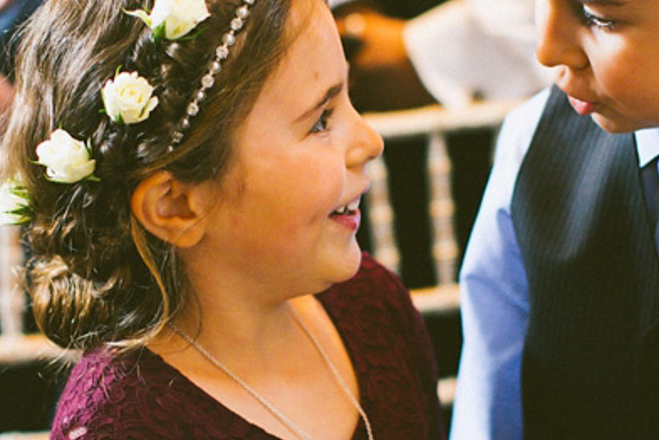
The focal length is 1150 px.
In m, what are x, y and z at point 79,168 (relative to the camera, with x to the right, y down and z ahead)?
(-0.21, -0.04, 0.95)

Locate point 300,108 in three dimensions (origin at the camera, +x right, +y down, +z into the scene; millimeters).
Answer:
(-25, -94, 981)

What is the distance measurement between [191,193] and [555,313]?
0.37 meters

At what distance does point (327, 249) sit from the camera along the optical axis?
39.0 inches

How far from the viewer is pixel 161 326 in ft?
3.36

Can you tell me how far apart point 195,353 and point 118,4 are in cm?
31

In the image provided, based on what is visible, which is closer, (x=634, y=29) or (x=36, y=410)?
(x=634, y=29)

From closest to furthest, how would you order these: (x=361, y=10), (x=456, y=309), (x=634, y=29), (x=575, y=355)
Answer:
(x=634, y=29) < (x=575, y=355) < (x=456, y=309) < (x=361, y=10)

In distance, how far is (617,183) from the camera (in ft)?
3.56

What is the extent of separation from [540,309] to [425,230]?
2.77 ft

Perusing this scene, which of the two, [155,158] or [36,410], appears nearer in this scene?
[155,158]

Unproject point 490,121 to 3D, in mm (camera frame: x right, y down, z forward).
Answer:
(216, -131, 1571)

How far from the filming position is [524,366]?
45.8 inches

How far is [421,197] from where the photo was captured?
6.29 ft

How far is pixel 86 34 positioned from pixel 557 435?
60cm

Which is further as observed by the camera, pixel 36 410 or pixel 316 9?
pixel 36 410

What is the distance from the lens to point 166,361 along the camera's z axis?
39.9 inches

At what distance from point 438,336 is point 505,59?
439 millimetres

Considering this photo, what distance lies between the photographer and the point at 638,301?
3.49 feet

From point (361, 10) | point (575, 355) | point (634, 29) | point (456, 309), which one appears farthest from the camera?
point (361, 10)

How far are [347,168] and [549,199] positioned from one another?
9.0 inches

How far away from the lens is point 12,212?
1055mm

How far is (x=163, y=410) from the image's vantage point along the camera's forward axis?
0.97 meters
